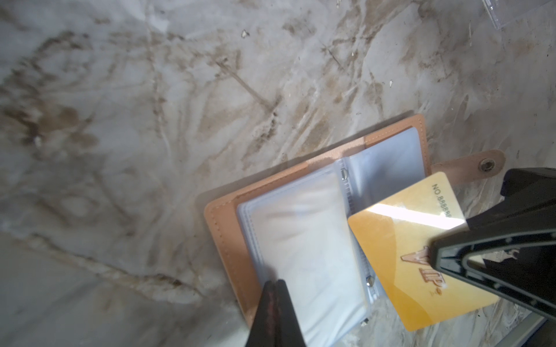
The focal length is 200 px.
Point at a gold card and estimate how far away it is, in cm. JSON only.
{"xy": [394, 228], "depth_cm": 11.2}
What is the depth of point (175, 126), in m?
0.08
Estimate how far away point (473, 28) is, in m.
0.17
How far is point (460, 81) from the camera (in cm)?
16.6
